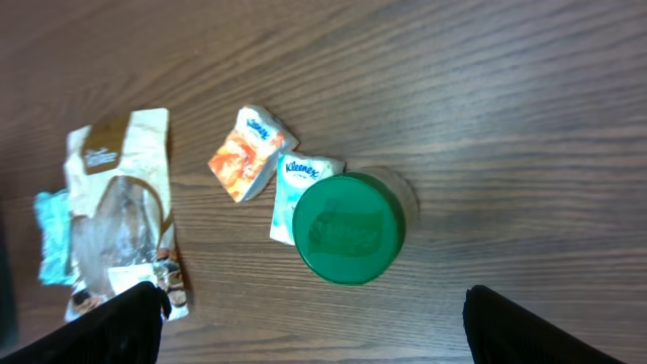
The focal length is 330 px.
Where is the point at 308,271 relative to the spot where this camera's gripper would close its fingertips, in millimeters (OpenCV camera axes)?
(-10, 48, 203)

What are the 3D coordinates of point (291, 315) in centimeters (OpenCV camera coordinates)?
(-2.7, 12.8, 30.9)

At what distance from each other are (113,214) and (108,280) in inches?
2.77

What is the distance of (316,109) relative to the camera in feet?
0.93

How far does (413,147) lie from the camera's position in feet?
0.83

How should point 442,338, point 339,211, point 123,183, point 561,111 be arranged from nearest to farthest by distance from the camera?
point 339,211
point 561,111
point 442,338
point 123,183

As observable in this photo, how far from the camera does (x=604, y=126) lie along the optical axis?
204 millimetres

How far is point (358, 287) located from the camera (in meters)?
0.28

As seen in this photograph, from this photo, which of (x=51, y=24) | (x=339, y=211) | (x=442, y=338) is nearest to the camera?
(x=339, y=211)

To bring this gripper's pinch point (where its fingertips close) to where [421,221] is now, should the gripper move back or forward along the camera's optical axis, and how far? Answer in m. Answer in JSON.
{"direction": "forward", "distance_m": 0.159}

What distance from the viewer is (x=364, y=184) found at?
0.18 meters

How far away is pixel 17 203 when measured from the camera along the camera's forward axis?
1.600 feet

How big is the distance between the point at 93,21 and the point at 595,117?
505 millimetres

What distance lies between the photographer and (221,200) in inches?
13.05

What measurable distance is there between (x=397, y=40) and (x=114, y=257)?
1.129ft

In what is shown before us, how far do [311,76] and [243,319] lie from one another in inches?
9.71

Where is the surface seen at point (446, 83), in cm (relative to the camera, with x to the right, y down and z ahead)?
(9.2, -7.1, 23.9)

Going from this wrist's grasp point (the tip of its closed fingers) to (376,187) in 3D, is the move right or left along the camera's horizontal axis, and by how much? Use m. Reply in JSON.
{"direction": "right", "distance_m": 0.032}

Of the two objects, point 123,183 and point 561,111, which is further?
point 123,183

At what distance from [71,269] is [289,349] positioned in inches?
11.35

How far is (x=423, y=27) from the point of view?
243mm

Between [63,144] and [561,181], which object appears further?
[63,144]

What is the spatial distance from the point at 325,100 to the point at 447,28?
106 mm

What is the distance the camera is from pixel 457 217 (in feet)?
0.80

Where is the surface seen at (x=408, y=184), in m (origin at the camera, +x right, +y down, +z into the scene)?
(0.068, 0.003, 0.253)

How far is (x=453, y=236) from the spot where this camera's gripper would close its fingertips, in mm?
181

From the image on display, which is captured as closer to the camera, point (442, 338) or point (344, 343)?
point (442, 338)
